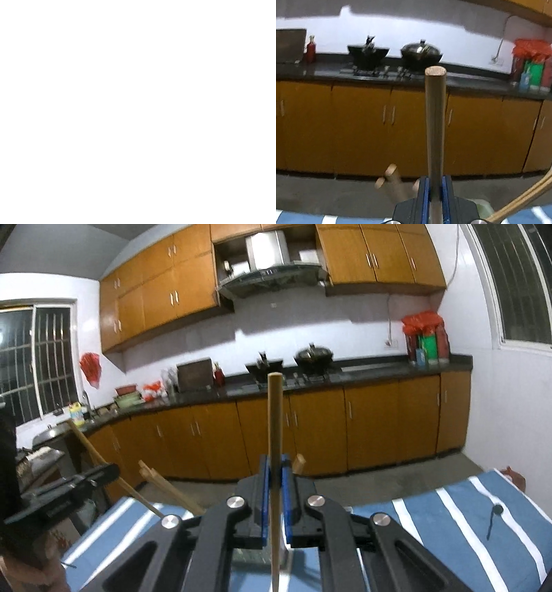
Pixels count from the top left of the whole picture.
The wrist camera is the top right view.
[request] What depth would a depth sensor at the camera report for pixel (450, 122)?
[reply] Around 5.0 feet.
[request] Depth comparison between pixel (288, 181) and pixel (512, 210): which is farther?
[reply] Pixel (288, 181).
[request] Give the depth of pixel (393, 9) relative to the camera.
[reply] Around 5.8 feet.
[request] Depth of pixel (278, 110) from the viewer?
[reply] Around 4.3 feet.
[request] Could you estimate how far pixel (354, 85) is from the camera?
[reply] Around 4.4 feet.
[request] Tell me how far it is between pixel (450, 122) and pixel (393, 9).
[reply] Around 3.5 feet.
